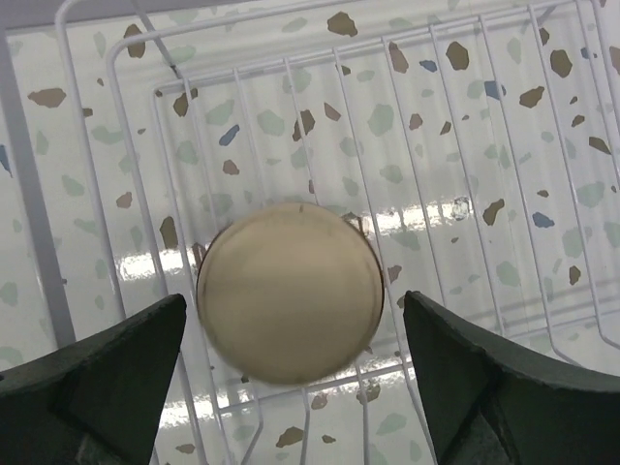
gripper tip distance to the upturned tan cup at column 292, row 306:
2.0 cm
